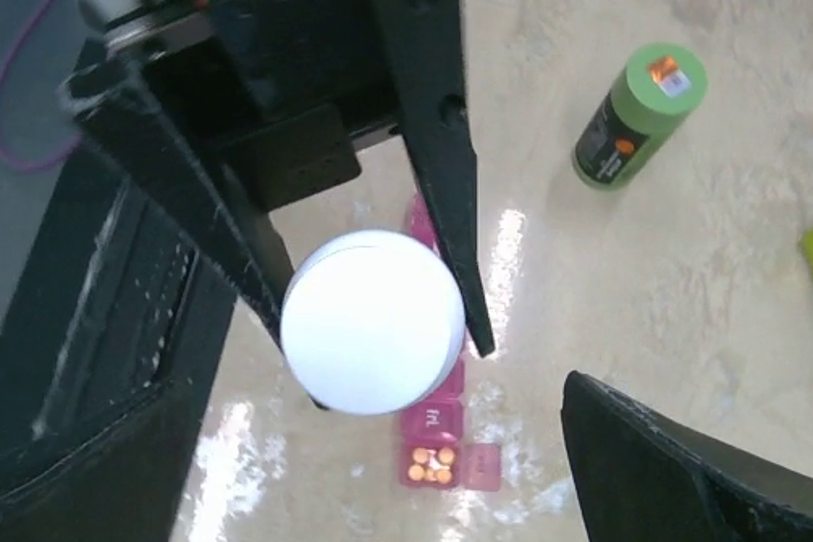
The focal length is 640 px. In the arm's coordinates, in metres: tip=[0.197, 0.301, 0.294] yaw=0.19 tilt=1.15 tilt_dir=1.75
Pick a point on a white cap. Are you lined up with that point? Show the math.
White cap: at (374, 314)
Going straight down, the gripper lands at: (375, 388)
Error right in the picture ~ 0.000 m
Error up in the picture ~ 0.015 m
Picture right, in the arm's axes = (cos(yaw), sin(yaw)) = (cos(0.19), sin(0.19)) = (0.982, 0.189)
Picture up, in the arm's axes = (-sin(yaw), cos(yaw)) = (-0.189, 0.982)
Move = error right * picture right + error up * picture up = 0.000 * (0.982, 0.189) + 0.015 * (-0.189, 0.982) = (-0.003, 0.015) m
New position = tip + move = (0.197, 0.301) + (-0.003, 0.015) = (0.194, 0.316) m
Distance to move = sqrt((-0.003)**2 + 0.015**2) = 0.015 m
Lined up (within 0.02 m)? 0.015 < 0.02, so yes
